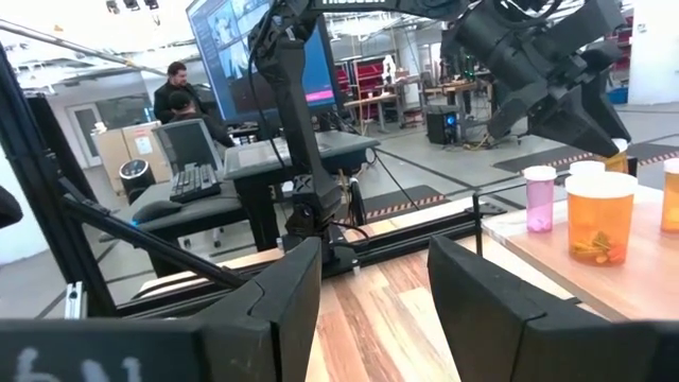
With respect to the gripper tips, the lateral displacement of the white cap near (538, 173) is 17 centimetres to the right.
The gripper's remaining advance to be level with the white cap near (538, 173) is 22 centimetres.
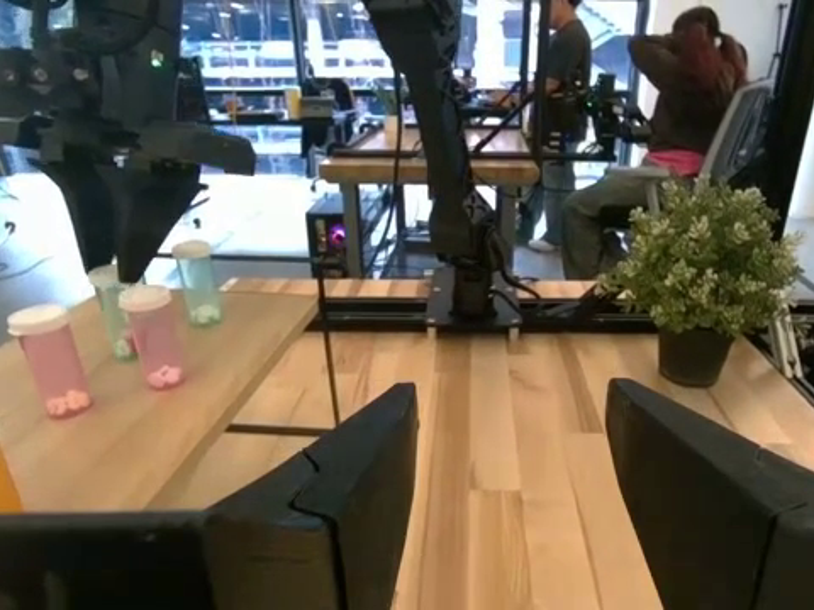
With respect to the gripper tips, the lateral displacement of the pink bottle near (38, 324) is 23 centimetres to the left.
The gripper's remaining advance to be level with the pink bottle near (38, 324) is 17 centimetres.
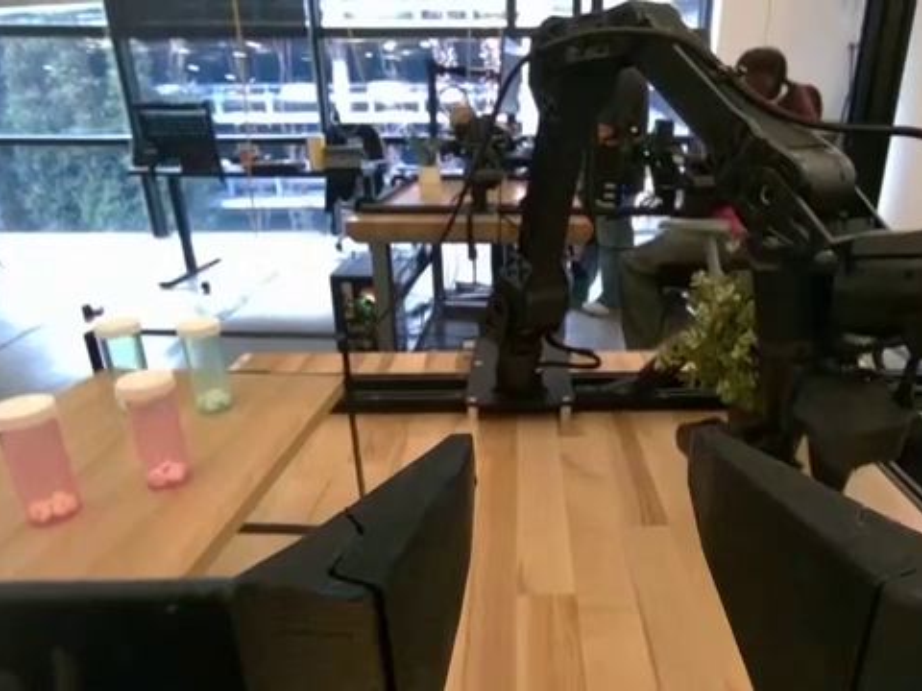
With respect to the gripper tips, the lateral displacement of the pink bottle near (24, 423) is 24 centimetres to the left.
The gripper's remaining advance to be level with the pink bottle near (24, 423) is 16 centimetres.
